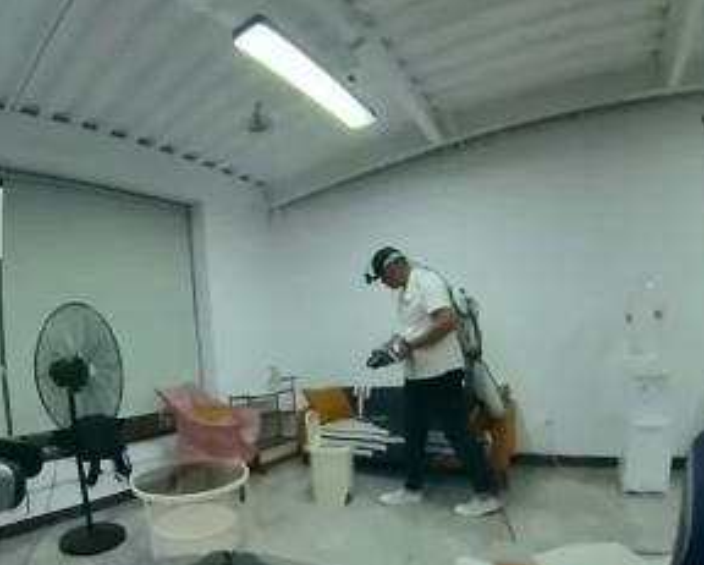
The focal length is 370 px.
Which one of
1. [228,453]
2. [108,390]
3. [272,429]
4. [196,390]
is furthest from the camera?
[272,429]

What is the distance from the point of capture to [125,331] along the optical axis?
266.6 centimetres

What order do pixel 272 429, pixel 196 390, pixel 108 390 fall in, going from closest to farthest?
pixel 108 390 < pixel 196 390 < pixel 272 429

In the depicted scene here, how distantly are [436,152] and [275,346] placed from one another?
2521mm

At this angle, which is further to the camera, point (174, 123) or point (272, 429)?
point (272, 429)

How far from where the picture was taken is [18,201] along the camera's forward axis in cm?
208.0

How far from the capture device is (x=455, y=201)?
3.494m

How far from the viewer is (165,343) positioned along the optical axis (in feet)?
9.771

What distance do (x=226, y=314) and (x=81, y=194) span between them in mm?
1719

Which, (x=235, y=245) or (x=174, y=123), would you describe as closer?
(x=174, y=123)

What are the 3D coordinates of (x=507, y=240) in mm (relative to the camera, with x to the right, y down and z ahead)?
(1311, -373, 3256)

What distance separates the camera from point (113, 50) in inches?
72.73

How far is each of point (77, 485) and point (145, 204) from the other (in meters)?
2.557

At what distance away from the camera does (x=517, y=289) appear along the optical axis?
3.169m

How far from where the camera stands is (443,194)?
3543 millimetres

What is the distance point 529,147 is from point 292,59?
223.6 cm

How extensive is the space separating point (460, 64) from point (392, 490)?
10.204 feet

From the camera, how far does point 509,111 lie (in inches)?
125.02

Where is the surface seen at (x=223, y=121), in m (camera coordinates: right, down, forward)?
(-0.974, -1.368, 2.903)

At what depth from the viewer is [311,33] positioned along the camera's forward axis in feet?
7.277

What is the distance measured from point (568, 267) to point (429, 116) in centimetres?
160.3

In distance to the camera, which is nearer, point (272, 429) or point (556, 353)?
point (556, 353)

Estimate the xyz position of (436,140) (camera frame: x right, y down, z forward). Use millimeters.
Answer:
(759, -1238, 3368)
